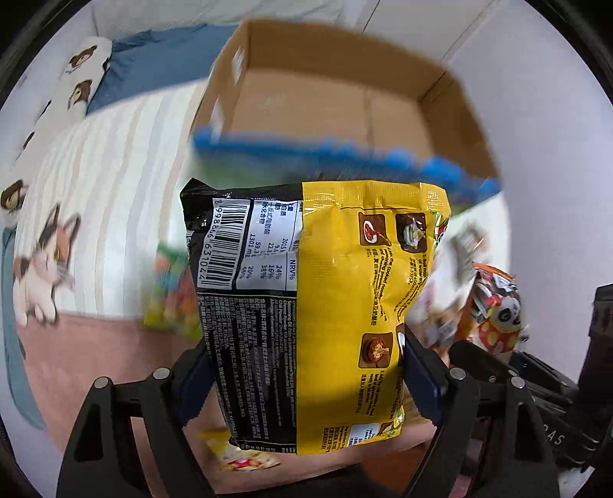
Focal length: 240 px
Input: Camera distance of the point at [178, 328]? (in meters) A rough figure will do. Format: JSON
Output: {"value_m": 0.19}
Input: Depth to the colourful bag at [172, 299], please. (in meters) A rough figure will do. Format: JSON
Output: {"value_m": 0.19}
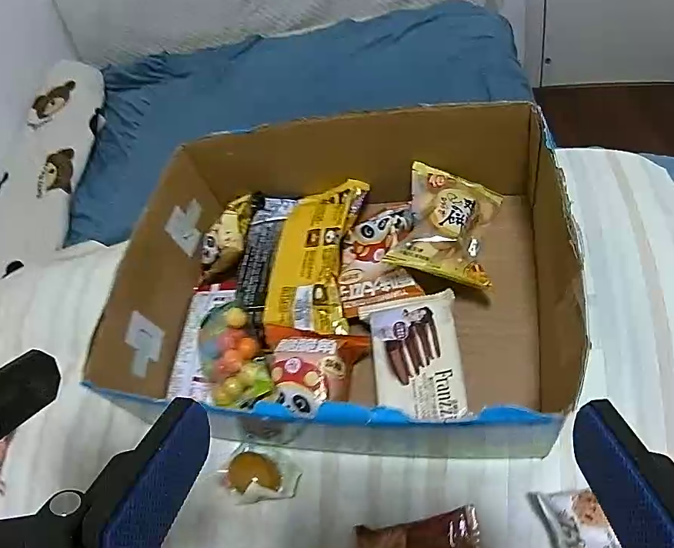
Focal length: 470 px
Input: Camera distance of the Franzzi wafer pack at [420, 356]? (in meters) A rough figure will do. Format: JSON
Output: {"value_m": 0.34}
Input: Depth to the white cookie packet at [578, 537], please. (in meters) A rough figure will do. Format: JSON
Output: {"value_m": 0.25}
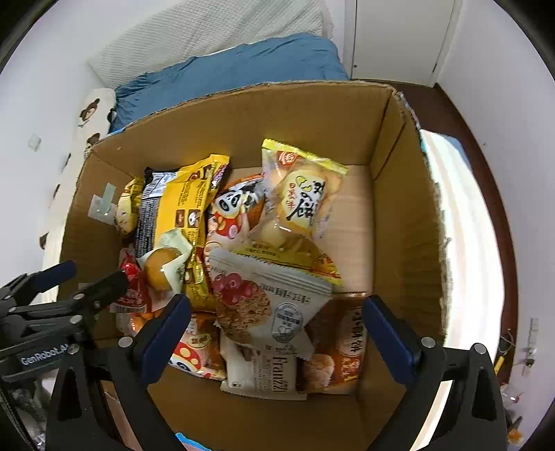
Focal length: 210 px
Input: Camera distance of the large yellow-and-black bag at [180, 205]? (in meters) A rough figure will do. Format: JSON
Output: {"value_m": 0.20}
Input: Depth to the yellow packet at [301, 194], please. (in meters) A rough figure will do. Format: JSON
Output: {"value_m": 0.16}
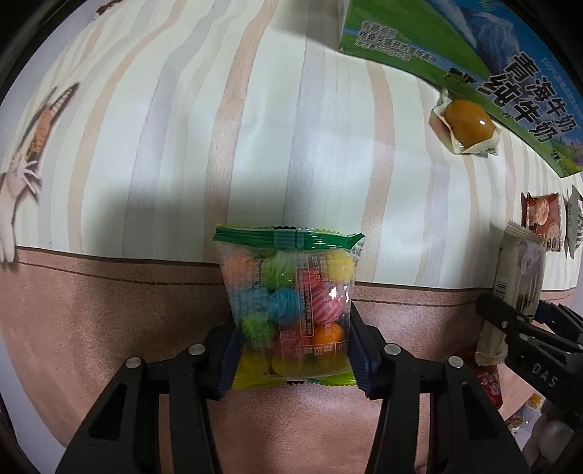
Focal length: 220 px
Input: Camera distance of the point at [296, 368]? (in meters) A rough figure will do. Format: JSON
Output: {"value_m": 0.10}
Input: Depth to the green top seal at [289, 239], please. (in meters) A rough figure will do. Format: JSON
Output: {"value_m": 0.10}
